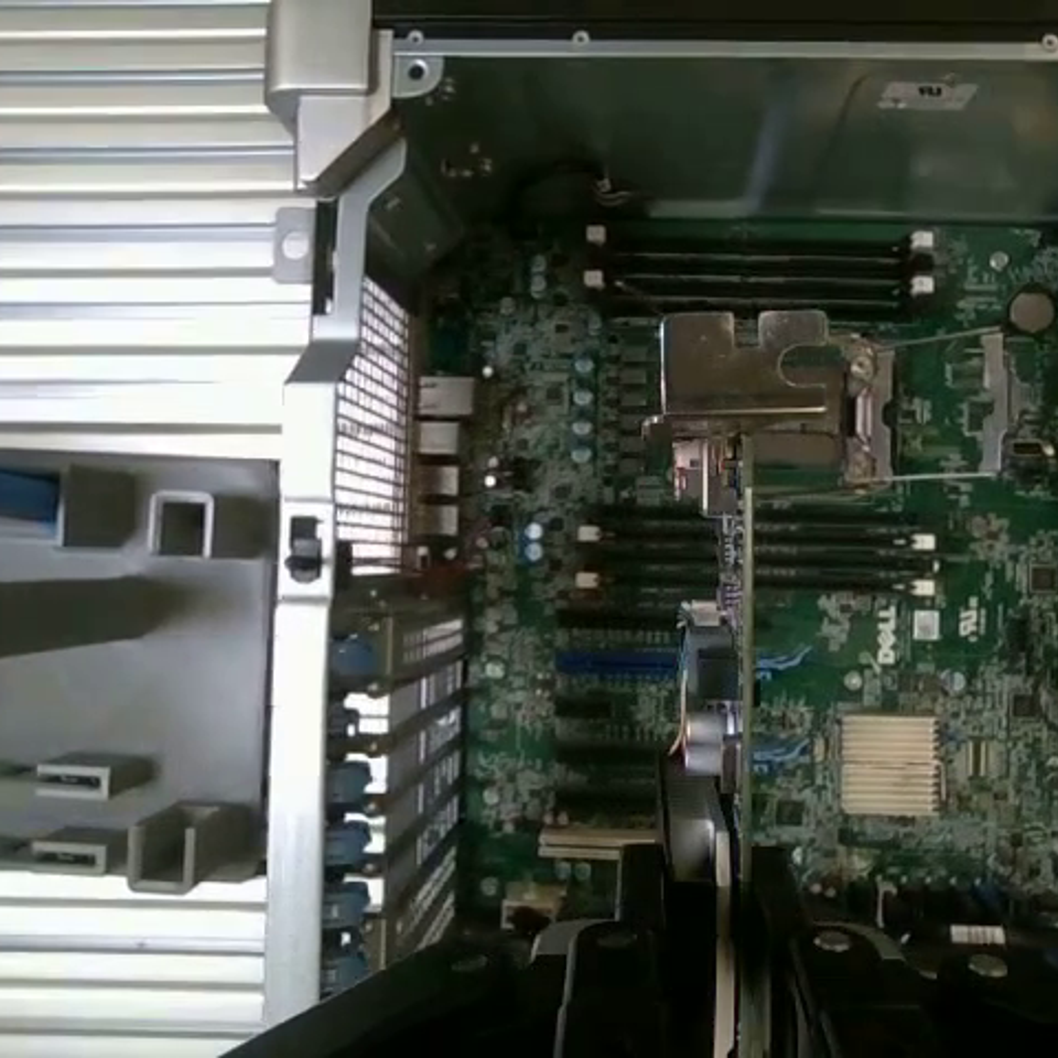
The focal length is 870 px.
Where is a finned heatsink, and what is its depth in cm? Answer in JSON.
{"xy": [907, 770], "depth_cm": 38.8}
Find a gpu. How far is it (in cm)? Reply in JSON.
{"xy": [730, 728], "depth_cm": 13.6}
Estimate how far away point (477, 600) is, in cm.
40.4
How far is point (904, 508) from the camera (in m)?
0.40
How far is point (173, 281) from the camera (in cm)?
43.3
